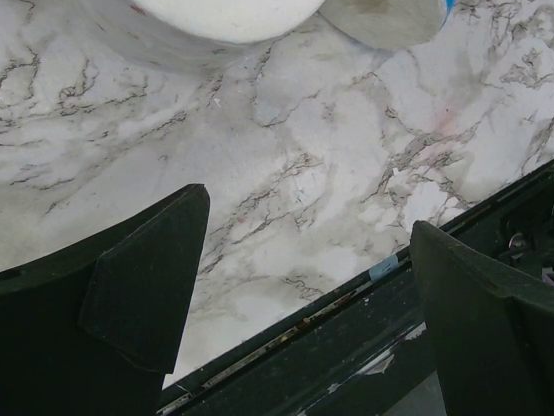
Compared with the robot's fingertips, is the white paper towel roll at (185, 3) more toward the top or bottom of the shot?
top

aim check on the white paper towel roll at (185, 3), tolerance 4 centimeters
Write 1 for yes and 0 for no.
0

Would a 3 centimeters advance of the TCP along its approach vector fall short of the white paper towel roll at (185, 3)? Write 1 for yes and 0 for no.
1

